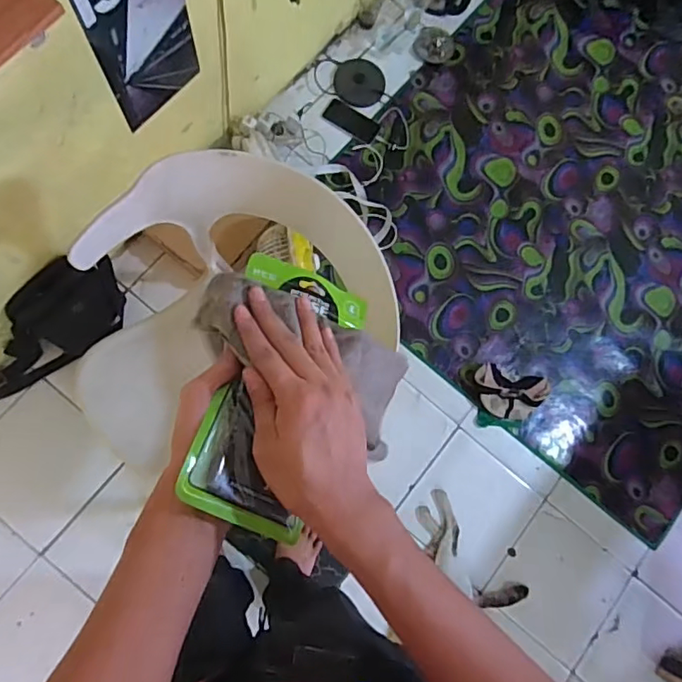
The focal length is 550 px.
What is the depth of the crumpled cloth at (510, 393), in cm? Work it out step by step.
Endpoints: (471, 377), (547, 397)
Physical span ≈ 21.4 cm
Apparent span = √((547 - 471)² + (397 - 377)²) = 79 px
Depth = focal length · physical span / apparent span = 550 · 21.4 / 79 = 149.0 cm
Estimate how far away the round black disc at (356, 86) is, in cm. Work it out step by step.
Endpoints: (332, 83), (385, 83)
Physical span ≈ 15.7 cm
Apparent span = 385 - 332 = 53 px
Depth = focal length · physical span / apparent span = 550 · 15.7 / 53 = 162.9 cm
